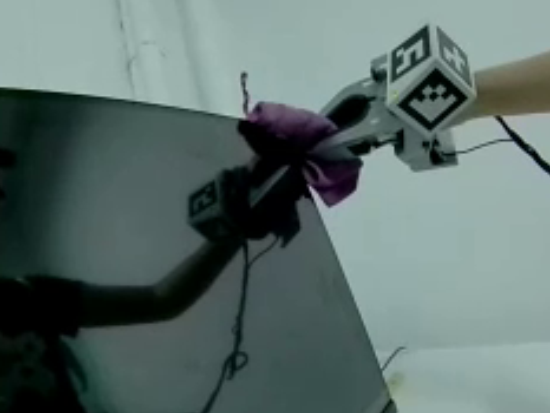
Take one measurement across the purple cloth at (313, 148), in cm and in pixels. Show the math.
True size: about 15.3 cm
Edge pixels: (268, 102), (354, 190)
Size in pixels = sqrt((354 - 268)^2 + (190 - 102)^2) = 123 px
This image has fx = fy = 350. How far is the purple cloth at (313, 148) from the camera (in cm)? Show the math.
Depth = focal length * true size / size in pixels = 350 * 15.3 / 123 = 43.5 cm
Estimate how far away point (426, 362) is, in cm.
72.0
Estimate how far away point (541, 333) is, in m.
0.645
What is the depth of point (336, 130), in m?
0.407
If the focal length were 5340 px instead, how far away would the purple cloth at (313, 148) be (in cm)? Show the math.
Depth = focal length * true size / size in pixels = 5340 * 15.3 / 123 = 664.2 cm
